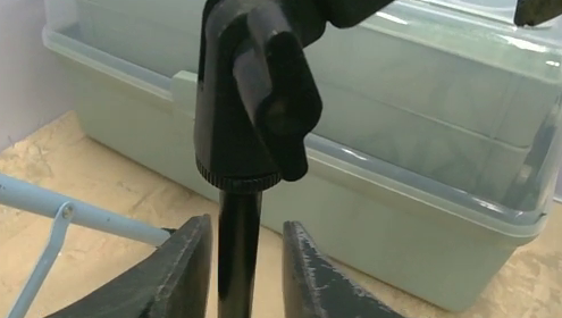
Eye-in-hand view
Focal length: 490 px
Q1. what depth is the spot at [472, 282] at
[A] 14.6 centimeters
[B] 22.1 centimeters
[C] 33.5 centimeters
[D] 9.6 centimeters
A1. [C]

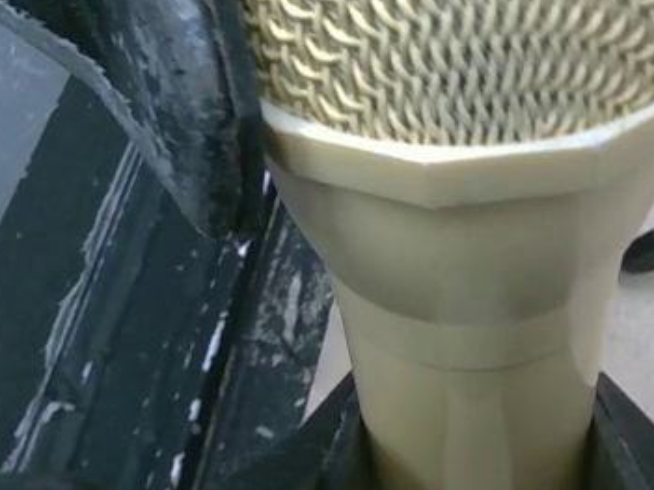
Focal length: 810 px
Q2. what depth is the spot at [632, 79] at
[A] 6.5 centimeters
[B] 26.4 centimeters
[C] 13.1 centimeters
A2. [A]

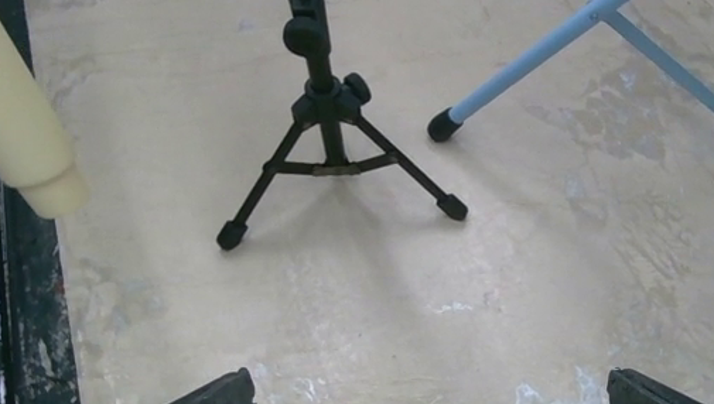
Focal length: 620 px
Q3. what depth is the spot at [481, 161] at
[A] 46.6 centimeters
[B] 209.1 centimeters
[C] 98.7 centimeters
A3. [A]

